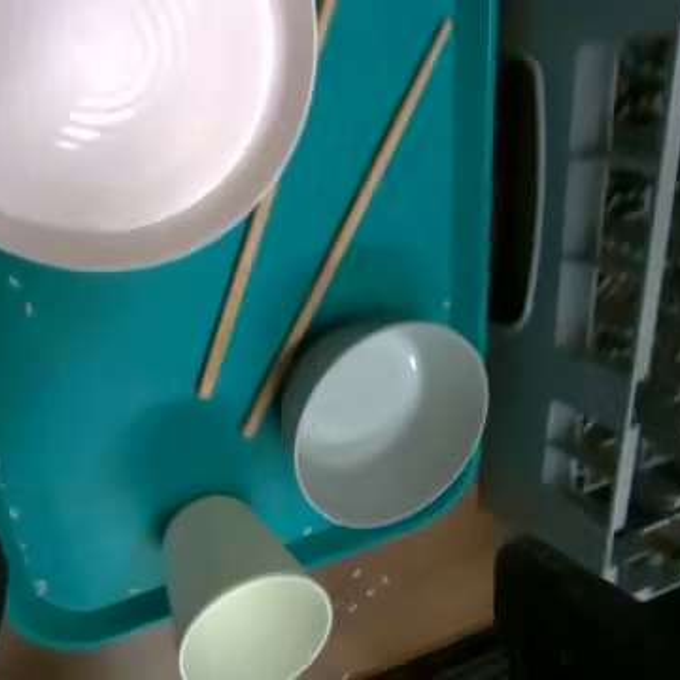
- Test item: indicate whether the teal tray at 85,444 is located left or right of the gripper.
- It's left for the teal tray at 85,444.
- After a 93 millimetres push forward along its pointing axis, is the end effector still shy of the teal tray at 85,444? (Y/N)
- Y
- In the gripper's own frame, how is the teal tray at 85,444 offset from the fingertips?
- Go 86 millimetres to the left, 115 millimetres down and 190 millimetres forward.
